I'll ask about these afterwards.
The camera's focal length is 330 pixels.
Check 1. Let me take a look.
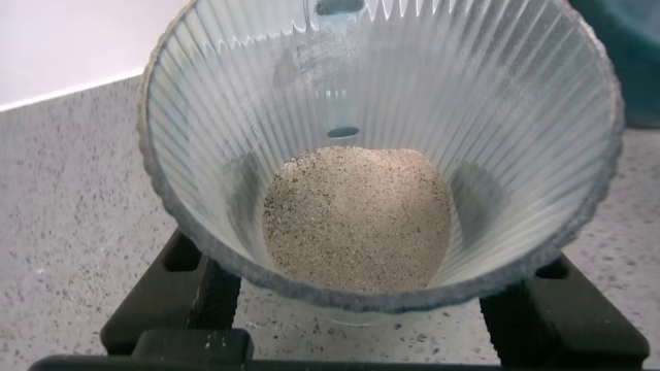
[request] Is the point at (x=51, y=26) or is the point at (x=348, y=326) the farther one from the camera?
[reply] The point at (x=51, y=26)
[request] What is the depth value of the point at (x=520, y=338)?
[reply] About 0.077 m
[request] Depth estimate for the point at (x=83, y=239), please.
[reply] About 0.255 m
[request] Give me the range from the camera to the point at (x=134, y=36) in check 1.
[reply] About 0.302 m
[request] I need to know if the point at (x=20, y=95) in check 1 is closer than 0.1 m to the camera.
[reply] Nope
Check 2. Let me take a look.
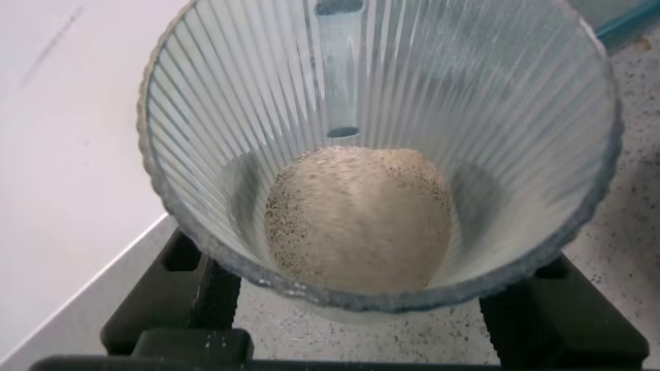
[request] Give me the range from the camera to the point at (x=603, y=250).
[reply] About 0.204 m
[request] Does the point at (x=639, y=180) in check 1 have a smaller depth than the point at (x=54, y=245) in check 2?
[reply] Yep
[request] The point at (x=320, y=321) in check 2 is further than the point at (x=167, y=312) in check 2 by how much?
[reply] About 0.230 m
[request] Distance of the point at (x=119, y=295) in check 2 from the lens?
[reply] About 0.503 m
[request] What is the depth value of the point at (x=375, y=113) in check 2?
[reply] About 0.148 m
